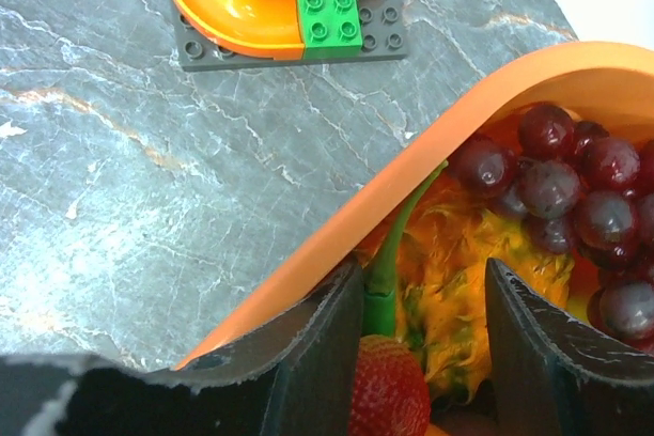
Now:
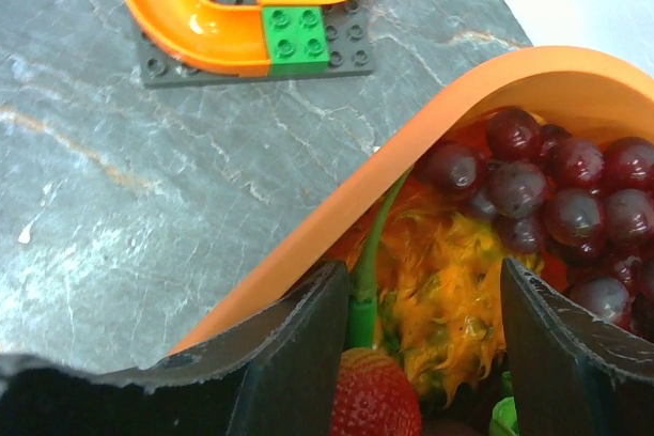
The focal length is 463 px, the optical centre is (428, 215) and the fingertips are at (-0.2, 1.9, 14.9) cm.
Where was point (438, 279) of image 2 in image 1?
[465, 276]
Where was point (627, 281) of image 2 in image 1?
out of view
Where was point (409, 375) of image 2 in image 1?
[431, 369]
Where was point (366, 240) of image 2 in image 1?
[387, 235]
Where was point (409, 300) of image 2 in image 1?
[435, 296]
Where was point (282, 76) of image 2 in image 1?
[316, 60]
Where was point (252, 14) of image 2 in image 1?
out of view
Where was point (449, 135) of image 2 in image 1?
[482, 129]
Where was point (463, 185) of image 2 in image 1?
[490, 182]
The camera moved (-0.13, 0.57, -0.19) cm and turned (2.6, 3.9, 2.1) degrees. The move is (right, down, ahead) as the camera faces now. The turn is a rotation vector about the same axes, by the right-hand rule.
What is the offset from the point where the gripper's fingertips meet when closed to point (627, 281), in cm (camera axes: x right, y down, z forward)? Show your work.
In image 1: out of view, so can't triangulate
Estimated depth: about 17.0 cm
Right of the camera = (x - centre x) * depth / focal length = (627 - 428) * 17.0 / 463 = 7.3 cm
Down from the camera = (y - centre y) * depth / focal length = (281 - 215) * 17.0 / 463 = 2.4 cm
Offset = (right, down, depth) - fingertips = (7.3, 2.4, 17.0) - (-0.2, 1.9, 14.9) = (7.5, 0.5, 2.1) cm
Would closing now pinch that exact spot? no
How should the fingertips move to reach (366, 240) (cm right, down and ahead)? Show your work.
In image 1: (387, 235)
Lens distortion: small
Corrected for the turn = (387, 235) rotated by (-2.6, -3.9, -2.1) degrees = (356, 258)
Disparity in y = 258 - 240 = 18 px
Pixels from centre = 258 - 215 = 43 px
Depth = (focal length * move down - pixels from centre * move ahead) / disparity = (463 * 0.57 - 43 * (-0.19)) / 18 = (263.91 - (-8.17)) / 18 = 272.08 / 18 = 15.1 cm
Right of the camera = (x - centre x) * depth / focal length = (366 - 428) * 15.1 / 463 = -2.0 cm
Down from the camera = (y - centre y) * depth / focal length = (240 - 215) * 15.1 / 463 = 0.8 cm
Offset = (right, down, depth) - fingertips = (-2.0, 0.8, 15.1) - (-0.2, 1.9, 14.9) = (-1.8, -1.1, 0.2) cm
Would closing now pinch that exact spot? maybe
